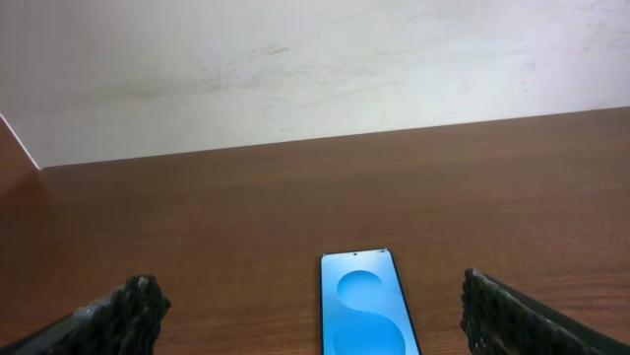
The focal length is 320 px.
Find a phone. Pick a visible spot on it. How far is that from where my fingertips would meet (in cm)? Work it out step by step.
Where the fingertips would meet: pixel (312, 291), depth ≈ 9.5 cm
Phone: pixel (366, 320), depth ≈ 26.4 cm
Forward = object depth - fingertip depth = 26.4 - 9.5 = 16.9 cm
Right of the fingertips ≈ 4.3 cm
Down from the fingertips ≈ 8.4 cm
Straight-line distance = sqrt(forward^2 + right^2 + down^2) = sqrt(16.9^2 + 4.3^2 + 8.4^2) = 19.4 cm
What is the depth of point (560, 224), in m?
0.35
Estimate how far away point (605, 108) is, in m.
0.60
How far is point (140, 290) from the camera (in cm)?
8.5
